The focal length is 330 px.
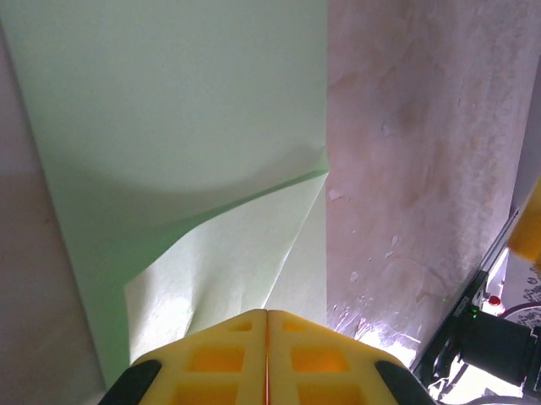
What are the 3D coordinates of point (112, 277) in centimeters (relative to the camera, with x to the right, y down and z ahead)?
(-3.8, 1.8, 8.2)

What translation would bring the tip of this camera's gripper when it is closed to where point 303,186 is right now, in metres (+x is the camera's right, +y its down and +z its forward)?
(0.014, -0.042, 0.036)

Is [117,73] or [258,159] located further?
[258,159]

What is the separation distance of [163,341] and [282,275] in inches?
2.04

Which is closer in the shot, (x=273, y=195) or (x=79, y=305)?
(x=79, y=305)

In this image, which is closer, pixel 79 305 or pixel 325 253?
pixel 79 305

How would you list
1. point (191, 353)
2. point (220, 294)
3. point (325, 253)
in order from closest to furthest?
point (191, 353) < point (220, 294) < point (325, 253)

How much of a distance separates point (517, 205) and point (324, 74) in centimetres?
61.0

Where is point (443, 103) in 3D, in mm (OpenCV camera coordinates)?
(119, -68, 219)

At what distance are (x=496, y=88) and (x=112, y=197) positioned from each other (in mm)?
363

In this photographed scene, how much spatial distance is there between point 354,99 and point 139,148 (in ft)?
0.324

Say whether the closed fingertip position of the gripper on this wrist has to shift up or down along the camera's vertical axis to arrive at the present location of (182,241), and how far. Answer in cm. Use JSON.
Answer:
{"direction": "up", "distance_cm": 2.4}

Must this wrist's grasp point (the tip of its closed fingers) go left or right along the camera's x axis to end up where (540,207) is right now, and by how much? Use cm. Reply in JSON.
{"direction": "right", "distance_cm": 7.3}

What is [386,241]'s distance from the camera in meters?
0.198

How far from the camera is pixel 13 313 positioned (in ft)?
0.224

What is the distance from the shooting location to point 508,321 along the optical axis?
35.9 cm

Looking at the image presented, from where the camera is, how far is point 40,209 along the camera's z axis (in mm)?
68

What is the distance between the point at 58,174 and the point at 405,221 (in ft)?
0.646

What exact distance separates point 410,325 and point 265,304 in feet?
0.630

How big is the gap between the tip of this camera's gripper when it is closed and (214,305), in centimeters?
2.2

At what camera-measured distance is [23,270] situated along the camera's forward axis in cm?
6.8

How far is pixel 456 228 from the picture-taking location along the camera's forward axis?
1.015ft

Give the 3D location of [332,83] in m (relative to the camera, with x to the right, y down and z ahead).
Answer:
(0.026, -0.048, 0.130)

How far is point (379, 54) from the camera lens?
15.1cm

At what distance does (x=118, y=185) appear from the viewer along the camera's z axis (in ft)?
0.257

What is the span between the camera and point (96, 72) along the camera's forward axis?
0.070 metres

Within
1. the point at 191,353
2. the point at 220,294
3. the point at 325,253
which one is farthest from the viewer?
the point at 325,253
